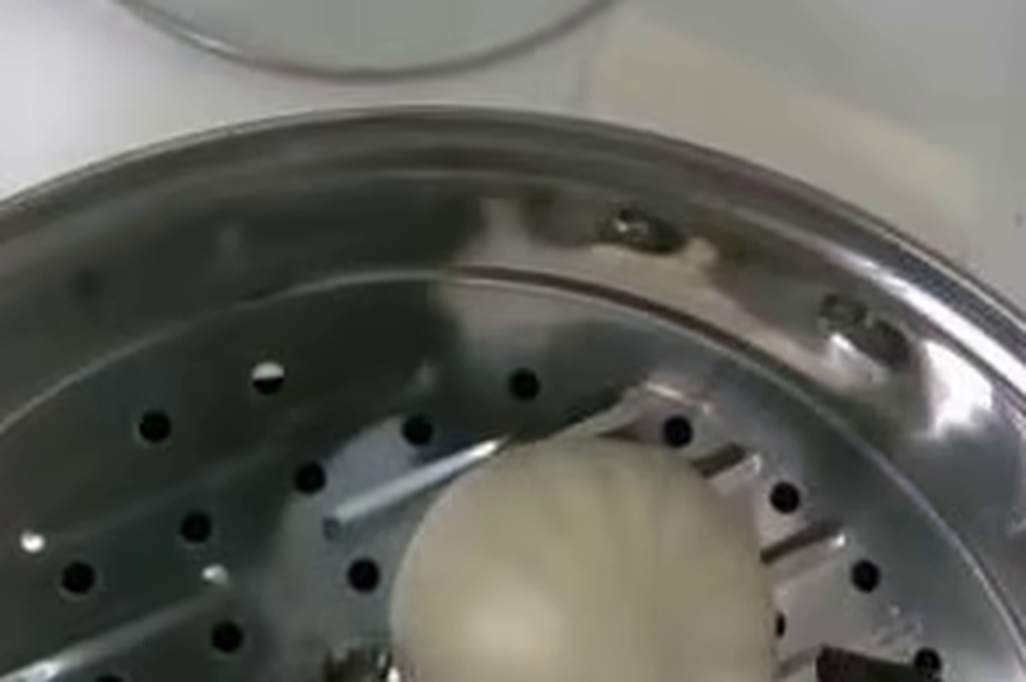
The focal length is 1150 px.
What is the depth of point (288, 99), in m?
0.414
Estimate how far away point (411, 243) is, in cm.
22.8
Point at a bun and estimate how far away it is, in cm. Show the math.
Position in the image: (579, 613)
Opposite edges: (393, 605), (775, 605)
Size in pixels = 775 − 393 = 382 px
Actual size ≈ 8.1 cm
Distance from the camera = focal length × actual size ÷ size in pixels = 1150 × 8.1 ÷ 382 = 24.4 cm
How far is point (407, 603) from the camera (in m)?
0.242
